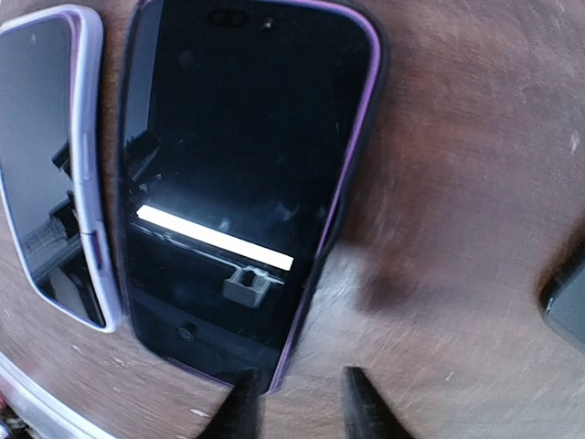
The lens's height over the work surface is 3.4 in.
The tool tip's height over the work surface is 1.0 in.
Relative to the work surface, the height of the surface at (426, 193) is 0.0 in.
